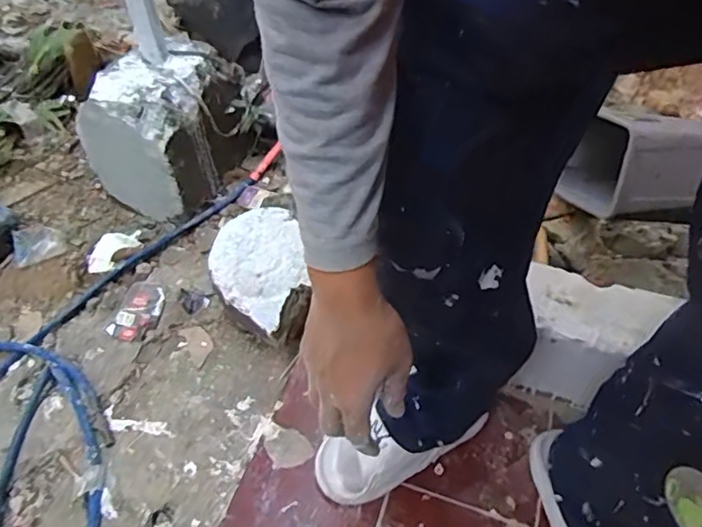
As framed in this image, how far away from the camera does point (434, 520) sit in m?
0.776

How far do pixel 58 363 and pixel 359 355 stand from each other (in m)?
0.765

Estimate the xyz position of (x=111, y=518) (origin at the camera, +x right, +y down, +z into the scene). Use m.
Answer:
(-0.337, 0.358, 0.798)

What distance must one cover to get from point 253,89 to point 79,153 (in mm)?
428

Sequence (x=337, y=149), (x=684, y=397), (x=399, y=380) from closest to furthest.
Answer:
(x=337, y=149)
(x=399, y=380)
(x=684, y=397)

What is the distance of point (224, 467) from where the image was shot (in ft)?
2.739

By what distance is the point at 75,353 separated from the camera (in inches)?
38.63

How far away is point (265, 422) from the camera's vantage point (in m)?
0.868

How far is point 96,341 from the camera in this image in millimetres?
999

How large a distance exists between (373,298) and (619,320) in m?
0.525

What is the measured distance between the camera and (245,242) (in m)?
0.880

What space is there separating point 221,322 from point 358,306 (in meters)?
0.690

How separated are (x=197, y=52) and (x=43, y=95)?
1.779 feet

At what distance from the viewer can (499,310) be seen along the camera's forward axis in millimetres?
588

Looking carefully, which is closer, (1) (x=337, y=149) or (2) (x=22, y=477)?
(1) (x=337, y=149)

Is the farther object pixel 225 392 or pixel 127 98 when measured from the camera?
pixel 127 98

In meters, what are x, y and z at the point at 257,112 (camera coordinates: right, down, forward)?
(-0.200, -0.325, 1.220)

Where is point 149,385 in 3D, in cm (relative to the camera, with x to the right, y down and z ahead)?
(-33.7, 20.3, 94.9)

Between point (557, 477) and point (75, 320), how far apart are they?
844 millimetres

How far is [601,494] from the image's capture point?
2.118ft

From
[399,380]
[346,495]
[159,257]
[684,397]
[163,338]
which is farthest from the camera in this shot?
[159,257]

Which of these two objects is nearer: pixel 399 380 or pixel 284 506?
pixel 399 380

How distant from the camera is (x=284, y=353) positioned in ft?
3.107
